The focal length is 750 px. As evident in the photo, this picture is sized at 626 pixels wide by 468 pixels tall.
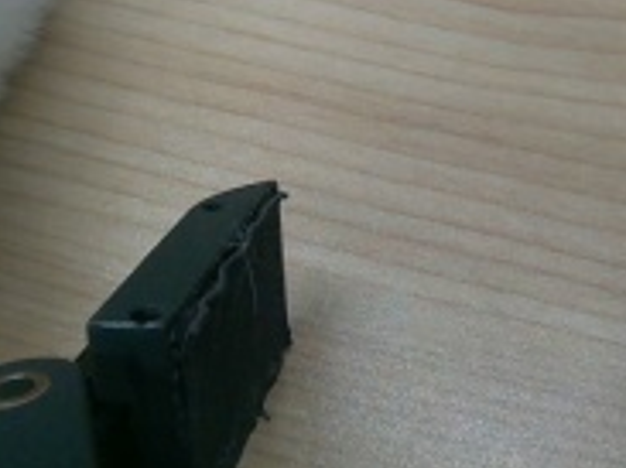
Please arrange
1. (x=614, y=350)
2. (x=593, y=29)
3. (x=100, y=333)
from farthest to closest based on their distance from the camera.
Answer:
(x=593, y=29)
(x=614, y=350)
(x=100, y=333)

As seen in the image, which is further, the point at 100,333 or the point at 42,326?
the point at 42,326

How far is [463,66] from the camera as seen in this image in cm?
12.6

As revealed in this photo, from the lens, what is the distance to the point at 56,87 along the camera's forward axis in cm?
13.6

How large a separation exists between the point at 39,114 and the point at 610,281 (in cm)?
9.8

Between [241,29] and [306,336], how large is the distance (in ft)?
0.195

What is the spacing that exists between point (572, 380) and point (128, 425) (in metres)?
0.061

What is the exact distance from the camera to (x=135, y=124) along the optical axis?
13.0 cm

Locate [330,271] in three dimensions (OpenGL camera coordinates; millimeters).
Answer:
(3, -5, -112)

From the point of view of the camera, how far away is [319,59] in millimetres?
131

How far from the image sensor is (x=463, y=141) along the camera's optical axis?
11.9cm

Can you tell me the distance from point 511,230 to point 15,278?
0.074 m

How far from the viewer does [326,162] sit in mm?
121

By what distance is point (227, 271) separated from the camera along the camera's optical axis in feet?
0.249

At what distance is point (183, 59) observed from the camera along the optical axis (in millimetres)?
135

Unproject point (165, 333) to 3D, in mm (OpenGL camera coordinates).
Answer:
(-12, -8, -65)

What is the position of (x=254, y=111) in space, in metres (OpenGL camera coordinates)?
(-0.009, 0.021, -0.128)

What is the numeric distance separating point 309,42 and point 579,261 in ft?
0.201

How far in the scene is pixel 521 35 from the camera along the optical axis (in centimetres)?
12.7

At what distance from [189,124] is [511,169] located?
2.12 inches

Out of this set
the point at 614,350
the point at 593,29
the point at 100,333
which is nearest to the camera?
the point at 100,333
